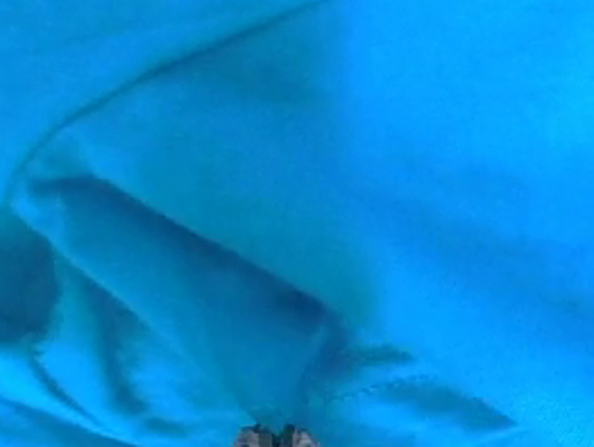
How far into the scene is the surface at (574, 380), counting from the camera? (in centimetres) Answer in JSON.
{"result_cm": 15.8}
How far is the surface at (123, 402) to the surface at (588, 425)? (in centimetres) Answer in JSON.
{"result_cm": 8.7}
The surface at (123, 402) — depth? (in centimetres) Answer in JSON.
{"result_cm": 16.4}
